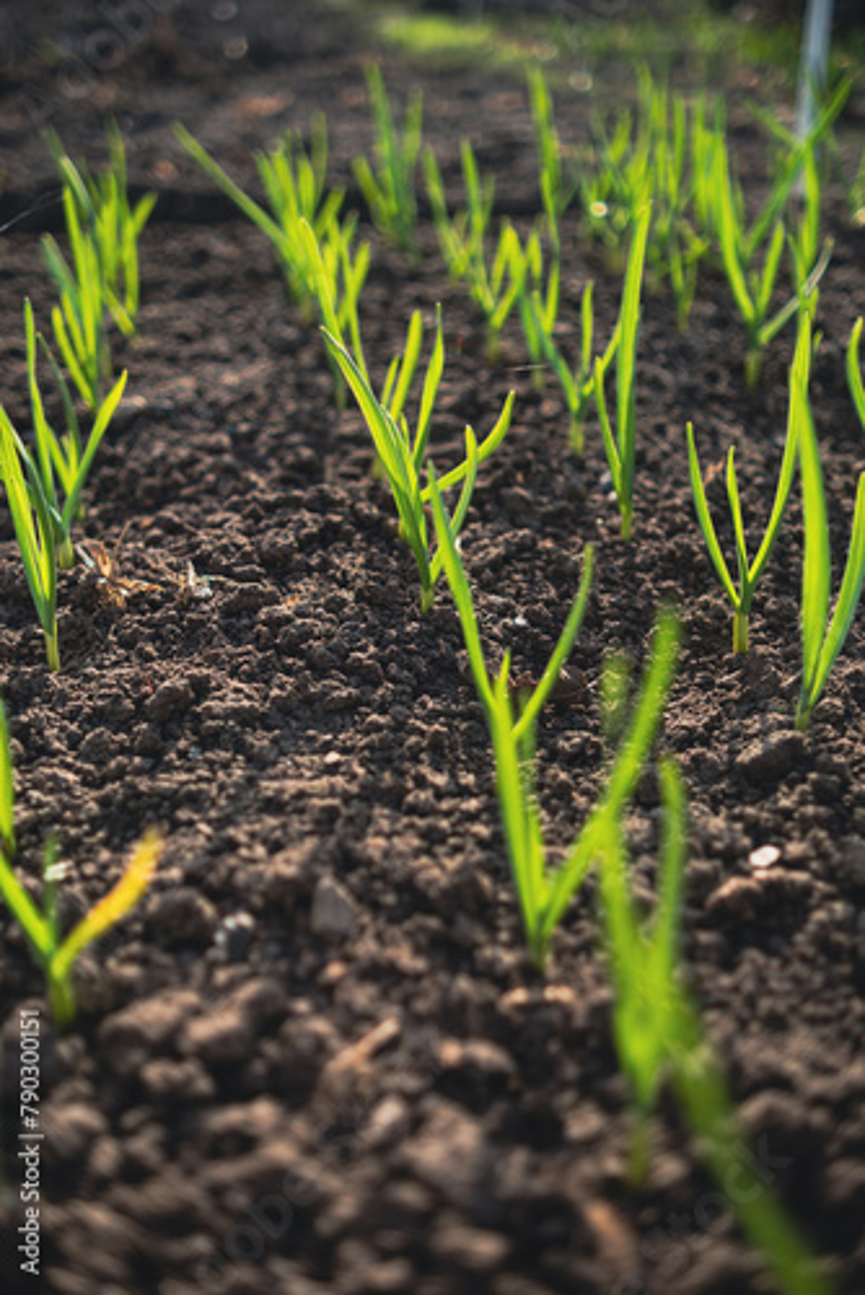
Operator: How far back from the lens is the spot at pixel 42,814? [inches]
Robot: about 22.9 inches
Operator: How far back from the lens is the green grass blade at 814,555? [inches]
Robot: about 21.2 inches
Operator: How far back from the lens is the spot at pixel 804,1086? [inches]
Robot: about 18.9 inches
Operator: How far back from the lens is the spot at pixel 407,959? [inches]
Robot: about 20.5 inches
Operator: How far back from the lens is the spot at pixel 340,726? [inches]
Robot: about 24.8 inches
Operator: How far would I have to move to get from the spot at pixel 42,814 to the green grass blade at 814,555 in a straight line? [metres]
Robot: about 0.322 metres
